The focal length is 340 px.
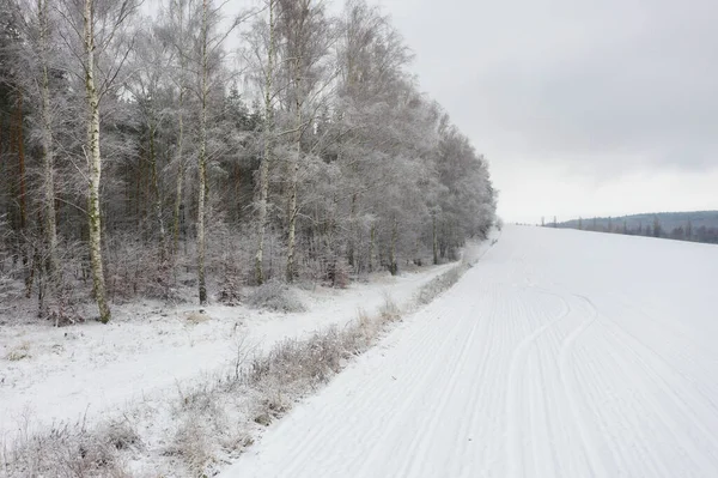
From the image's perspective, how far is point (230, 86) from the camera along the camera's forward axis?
14492mm

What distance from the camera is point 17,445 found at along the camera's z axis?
12.0ft

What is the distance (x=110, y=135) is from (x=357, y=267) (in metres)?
14.5

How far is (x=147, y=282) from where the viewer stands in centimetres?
1191

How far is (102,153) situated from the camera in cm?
1376

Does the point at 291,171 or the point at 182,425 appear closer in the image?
the point at 182,425

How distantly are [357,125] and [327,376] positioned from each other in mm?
12003

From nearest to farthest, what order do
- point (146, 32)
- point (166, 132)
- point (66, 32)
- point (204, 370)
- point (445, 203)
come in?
point (204, 370) < point (66, 32) < point (146, 32) < point (166, 132) < point (445, 203)

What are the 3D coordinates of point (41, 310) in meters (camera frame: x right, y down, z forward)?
(-8.62, 1.95, 9.19)

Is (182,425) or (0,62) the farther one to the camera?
(0,62)

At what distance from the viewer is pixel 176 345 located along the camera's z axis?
307 inches

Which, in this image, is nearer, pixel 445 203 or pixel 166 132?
pixel 166 132

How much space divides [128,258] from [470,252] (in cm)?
3509

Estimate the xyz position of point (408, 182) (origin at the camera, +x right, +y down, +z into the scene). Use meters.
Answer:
(2.55, -2.88, 17.36)

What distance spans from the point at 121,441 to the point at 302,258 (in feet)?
58.1

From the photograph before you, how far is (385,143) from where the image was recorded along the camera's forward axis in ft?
60.3

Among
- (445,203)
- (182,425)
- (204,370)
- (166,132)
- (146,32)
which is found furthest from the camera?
(445,203)

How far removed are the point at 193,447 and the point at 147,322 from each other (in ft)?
23.0

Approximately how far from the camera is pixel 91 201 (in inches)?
337

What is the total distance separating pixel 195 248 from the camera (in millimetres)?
18062

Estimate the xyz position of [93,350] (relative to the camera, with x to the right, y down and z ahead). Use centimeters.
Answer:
(-565, 237, 722)

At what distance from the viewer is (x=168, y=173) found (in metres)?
18.3

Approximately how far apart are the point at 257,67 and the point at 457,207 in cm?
2197
